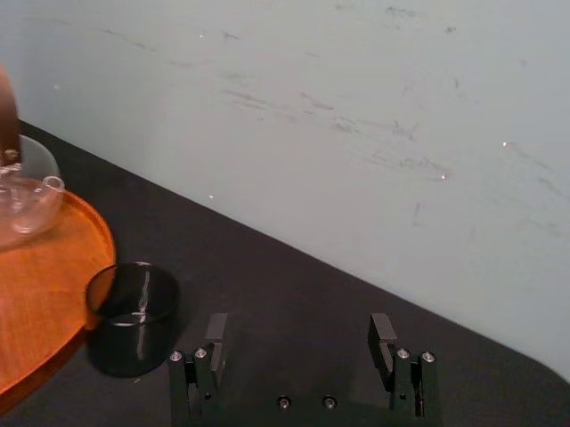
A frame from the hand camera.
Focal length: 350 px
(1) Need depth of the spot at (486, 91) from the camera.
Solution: 31.0 cm
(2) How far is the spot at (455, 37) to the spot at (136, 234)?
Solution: 37.8 cm
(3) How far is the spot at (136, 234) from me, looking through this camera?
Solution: 40.1 cm
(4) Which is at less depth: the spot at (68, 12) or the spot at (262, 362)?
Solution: The spot at (262, 362)
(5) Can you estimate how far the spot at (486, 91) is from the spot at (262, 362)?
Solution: 31.0 cm
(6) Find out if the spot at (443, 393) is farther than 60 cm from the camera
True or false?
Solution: False
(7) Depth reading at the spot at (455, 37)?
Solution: 30.5 cm
